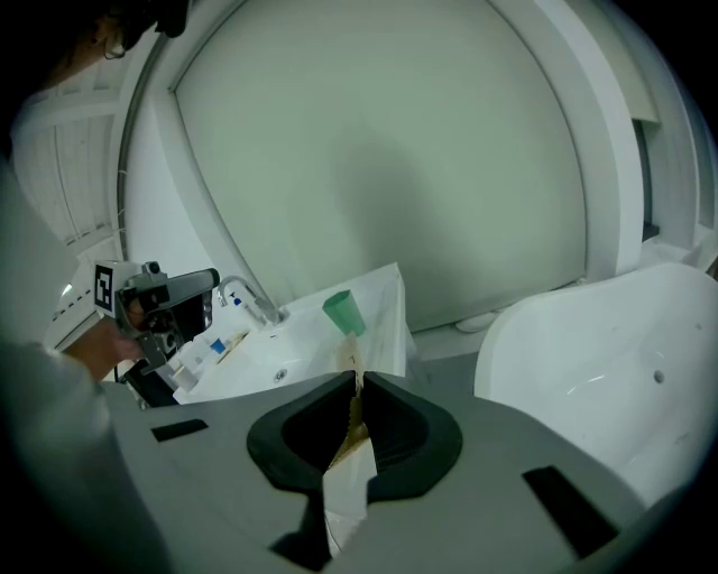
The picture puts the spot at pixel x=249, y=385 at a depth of 53.7 cm.
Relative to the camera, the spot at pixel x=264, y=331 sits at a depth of 60.7 cm.
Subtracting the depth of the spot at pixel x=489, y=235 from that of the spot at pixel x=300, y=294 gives 31.4 cm.
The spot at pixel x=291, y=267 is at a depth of 72.3 cm.
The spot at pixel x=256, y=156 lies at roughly 50.6 cm from the camera.
